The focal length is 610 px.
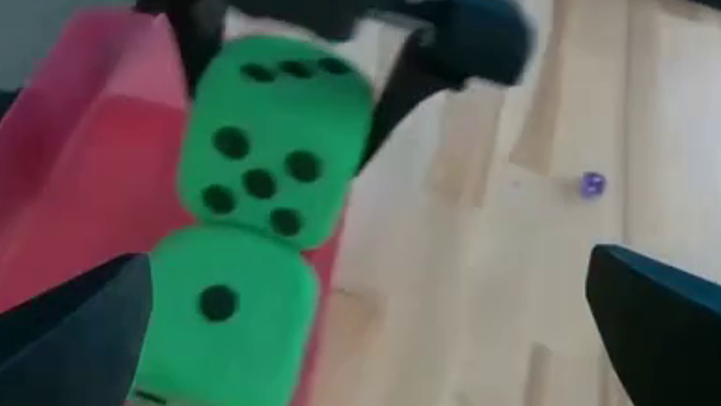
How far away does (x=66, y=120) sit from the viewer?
0.35 meters

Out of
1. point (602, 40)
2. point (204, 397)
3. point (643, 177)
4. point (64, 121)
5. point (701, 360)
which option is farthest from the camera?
point (602, 40)

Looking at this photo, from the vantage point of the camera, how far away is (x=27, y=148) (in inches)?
12.46

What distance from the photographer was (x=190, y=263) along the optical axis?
26.2cm

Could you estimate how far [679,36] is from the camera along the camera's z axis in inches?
22.17

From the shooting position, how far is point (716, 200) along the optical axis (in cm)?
45.8

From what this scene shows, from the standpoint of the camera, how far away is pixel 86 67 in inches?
13.99

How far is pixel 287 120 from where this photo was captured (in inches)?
10.54

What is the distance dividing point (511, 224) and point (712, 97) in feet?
0.82

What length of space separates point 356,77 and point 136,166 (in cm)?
17.3

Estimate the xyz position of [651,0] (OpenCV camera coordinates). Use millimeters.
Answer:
(276, -193, 587)

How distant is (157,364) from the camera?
237mm

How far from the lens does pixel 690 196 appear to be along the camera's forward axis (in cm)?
45.6

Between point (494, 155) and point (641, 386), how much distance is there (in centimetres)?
35.3

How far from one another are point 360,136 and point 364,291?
120 mm

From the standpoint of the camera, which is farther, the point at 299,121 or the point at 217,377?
the point at 299,121

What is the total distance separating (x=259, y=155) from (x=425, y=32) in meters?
0.09

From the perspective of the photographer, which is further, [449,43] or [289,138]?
[289,138]

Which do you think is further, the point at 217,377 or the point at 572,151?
the point at 572,151

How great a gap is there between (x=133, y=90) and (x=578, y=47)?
36.7 cm

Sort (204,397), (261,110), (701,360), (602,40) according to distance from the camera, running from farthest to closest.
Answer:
(602,40)
(261,110)
(204,397)
(701,360)

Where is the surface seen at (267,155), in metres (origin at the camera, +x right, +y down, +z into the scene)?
(-0.042, -0.021, 0.270)

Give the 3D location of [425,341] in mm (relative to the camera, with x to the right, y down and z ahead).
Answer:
(36, 79, 353)
